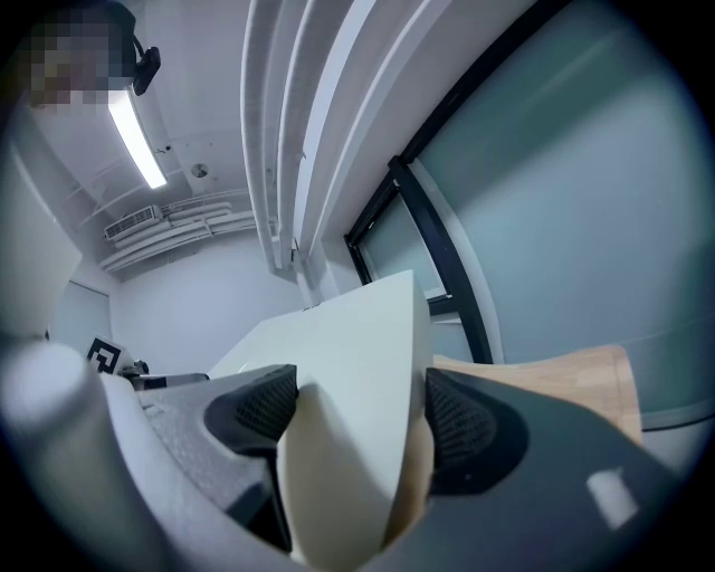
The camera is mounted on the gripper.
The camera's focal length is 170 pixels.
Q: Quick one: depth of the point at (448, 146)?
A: 66cm
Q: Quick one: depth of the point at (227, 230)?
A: 205cm
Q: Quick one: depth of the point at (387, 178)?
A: 102cm
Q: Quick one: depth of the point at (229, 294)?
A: 209cm
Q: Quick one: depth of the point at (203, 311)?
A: 189cm
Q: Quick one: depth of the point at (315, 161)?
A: 95cm
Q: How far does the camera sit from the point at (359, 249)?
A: 166cm
